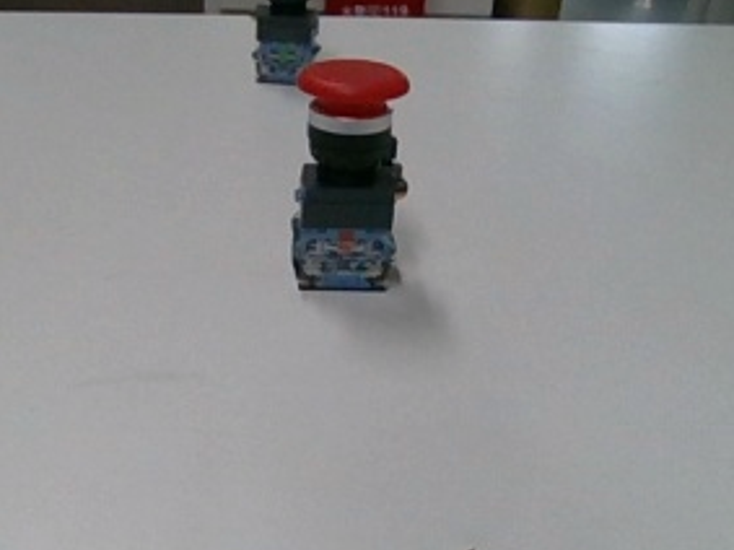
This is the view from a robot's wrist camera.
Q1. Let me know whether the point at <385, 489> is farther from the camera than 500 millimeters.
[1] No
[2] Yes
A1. [1] No

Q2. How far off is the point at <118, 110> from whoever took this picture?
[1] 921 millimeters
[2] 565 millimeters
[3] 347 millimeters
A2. [2] 565 millimeters

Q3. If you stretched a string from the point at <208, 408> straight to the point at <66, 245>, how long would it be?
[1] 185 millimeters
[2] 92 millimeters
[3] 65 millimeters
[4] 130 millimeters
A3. [4] 130 millimeters

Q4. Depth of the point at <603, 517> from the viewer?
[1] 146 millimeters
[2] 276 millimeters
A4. [2] 276 millimeters

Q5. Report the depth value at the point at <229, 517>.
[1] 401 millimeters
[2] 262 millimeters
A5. [2] 262 millimeters

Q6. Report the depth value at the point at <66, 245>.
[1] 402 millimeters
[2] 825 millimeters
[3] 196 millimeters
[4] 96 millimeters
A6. [1] 402 millimeters

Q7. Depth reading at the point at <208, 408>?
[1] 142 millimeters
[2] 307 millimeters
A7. [2] 307 millimeters

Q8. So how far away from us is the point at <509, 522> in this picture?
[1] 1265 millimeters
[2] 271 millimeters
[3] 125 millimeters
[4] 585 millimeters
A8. [2] 271 millimeters

